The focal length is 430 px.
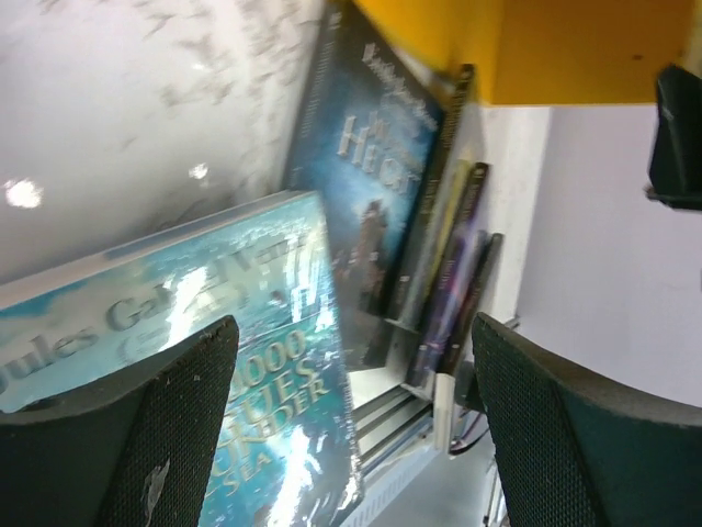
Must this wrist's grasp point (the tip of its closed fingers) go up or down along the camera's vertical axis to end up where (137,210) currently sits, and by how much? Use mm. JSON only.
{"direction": "up", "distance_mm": 42}

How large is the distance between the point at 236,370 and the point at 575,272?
74.5cm

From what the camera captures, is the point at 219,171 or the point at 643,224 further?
the point at 643,224

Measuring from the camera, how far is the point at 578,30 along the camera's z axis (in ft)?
1.344

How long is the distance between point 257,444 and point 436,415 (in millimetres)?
264

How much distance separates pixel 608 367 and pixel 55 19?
869 mm

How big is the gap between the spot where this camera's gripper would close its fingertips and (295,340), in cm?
7.0

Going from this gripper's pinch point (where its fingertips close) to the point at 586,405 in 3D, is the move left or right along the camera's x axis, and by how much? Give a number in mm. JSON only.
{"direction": "right", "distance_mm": 40}

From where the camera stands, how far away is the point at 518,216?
2.304 ft

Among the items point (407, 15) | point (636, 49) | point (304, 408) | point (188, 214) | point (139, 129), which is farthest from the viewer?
point (636, 49)

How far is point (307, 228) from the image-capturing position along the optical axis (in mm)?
202

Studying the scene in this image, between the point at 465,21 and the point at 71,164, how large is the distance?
34.6 centimetres

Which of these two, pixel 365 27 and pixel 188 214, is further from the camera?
pixel 365 27

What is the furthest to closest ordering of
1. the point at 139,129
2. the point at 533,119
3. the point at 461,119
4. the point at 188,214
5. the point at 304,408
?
1. the point at 533,119
2. the point at 461,119
3. the point at 304,408
4. the point at 188,214
5. the point at 139,129

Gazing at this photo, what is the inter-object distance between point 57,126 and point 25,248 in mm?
44

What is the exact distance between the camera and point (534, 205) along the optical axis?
0.805m

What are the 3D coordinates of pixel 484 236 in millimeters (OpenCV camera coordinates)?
(136, -30, 460)

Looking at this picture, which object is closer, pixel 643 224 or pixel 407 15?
pixel 407 15

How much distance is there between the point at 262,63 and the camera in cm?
21.9

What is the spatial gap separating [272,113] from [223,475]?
181 mm

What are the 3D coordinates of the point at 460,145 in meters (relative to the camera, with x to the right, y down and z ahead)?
(0.085, -0.098, 0.352)

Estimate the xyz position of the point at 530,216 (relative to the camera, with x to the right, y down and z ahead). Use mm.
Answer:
(315, -87, 779)

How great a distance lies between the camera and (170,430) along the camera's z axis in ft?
0.301

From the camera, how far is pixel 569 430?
75 millimetres

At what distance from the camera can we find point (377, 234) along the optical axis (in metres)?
0.302

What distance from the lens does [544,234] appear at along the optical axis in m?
0.803

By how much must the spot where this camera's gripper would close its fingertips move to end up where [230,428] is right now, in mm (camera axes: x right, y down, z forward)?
(-55, 55, 41)
